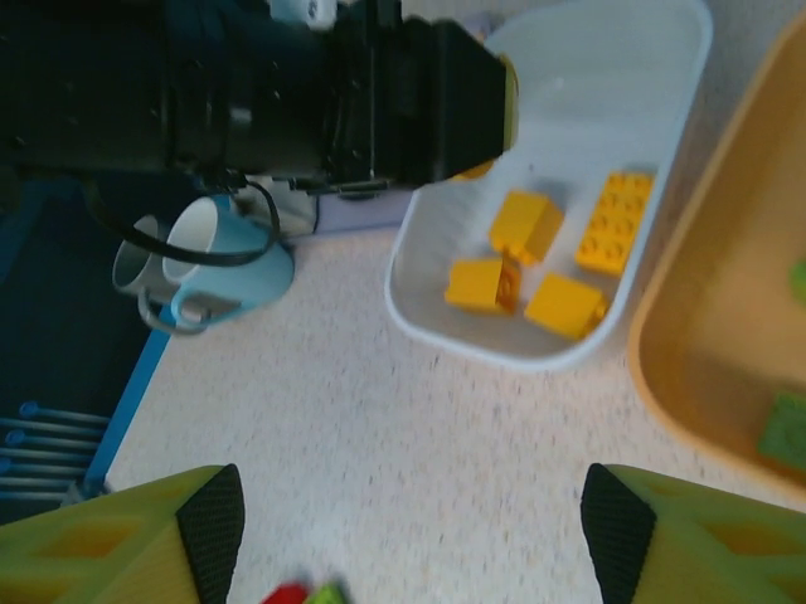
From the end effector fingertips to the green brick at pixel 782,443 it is 22.9 centimeters.
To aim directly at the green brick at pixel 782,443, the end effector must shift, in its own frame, down.
